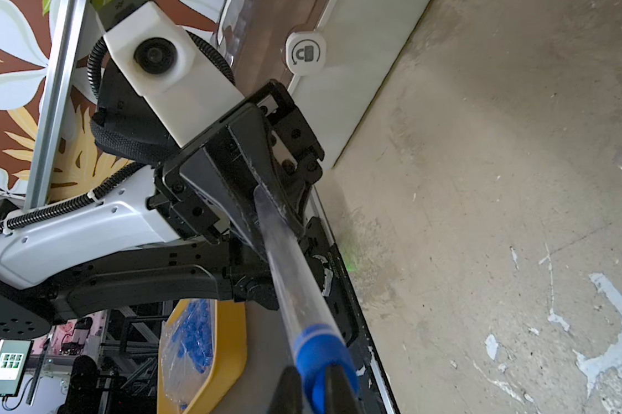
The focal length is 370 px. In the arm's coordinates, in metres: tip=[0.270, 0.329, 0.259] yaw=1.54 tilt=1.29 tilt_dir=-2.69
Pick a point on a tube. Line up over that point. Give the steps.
Tube: at (287, 269)
Going straight down, the gripper lands at: (310, 387)
Gap right in the image ≈ -0.030 m
Gap up in the image ≈ 0.039 m
Image right, in the arm's axes = (cos(yaw), sin(yaw)) = (cos(1.54), sin(1.54)) = (0.031, 1.000)
Image up, in the arm's axes = (-sin(yaw), cos(yaw)) = (-1.000, 0.031)
Move = gap right * image right + gap up * image up = -0.030 * (0.031, 1.000) + 0.039 * (-1.000, 0.031) = (-0.040, -0.029) m
New position = tip + move = (0.270, 0.329) + (-0.040, -0.029) = (0.230, 0.300) m
Length of the move = sqrt((-0.040)^2 + (-0.029)^2) = 0.049 m
Lined up before the move (within 0.02 m)? 0.049 >= 0.02, so no
